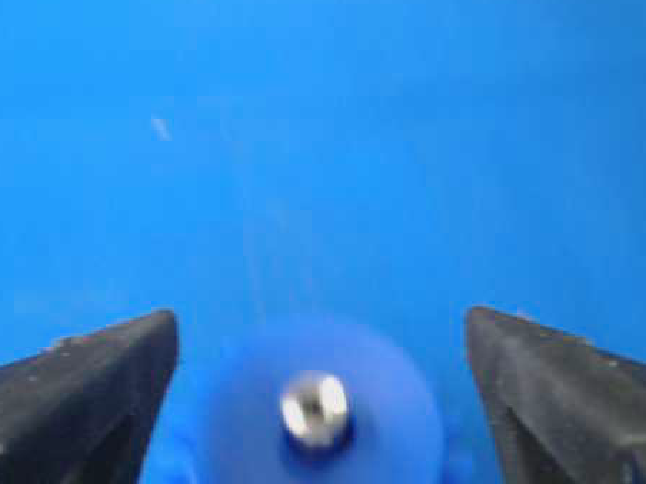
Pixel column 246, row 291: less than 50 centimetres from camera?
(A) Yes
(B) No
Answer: A
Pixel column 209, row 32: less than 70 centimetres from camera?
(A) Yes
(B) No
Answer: A
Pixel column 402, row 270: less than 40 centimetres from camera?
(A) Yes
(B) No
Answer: A
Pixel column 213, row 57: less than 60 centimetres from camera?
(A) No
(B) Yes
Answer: B
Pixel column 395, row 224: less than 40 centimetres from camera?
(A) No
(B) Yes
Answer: B
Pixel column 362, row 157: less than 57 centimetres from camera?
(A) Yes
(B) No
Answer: A
